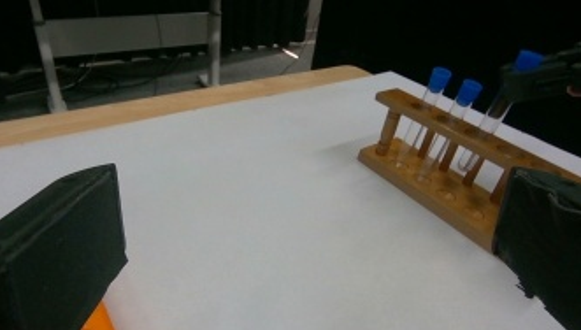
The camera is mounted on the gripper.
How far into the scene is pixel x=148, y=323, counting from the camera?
24.5 cm

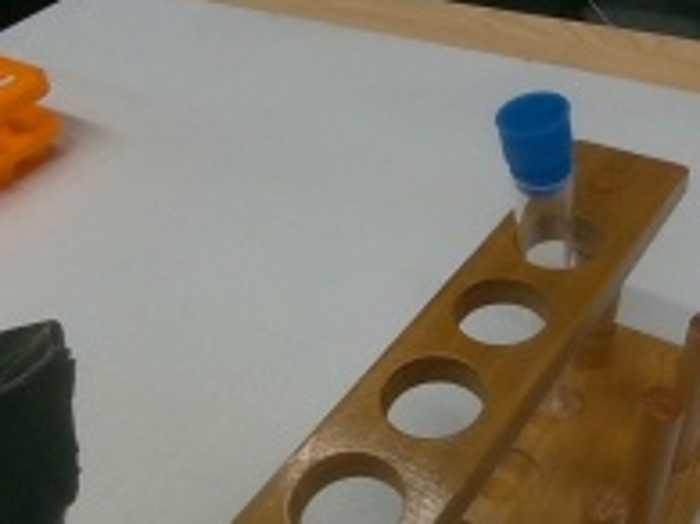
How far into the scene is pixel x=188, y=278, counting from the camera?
34.9 cm

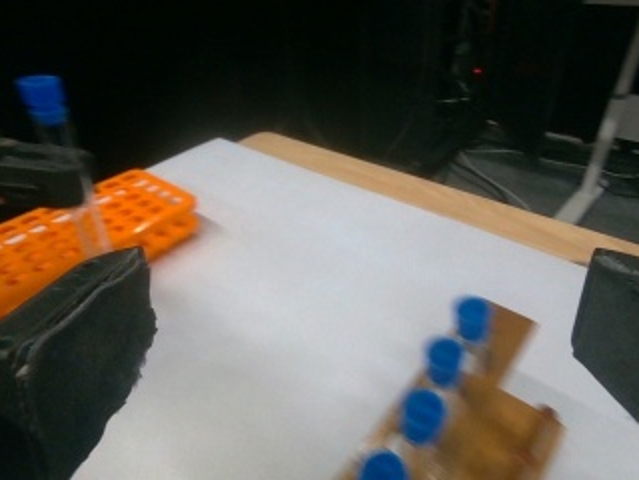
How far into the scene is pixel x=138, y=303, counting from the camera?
8.4 cm

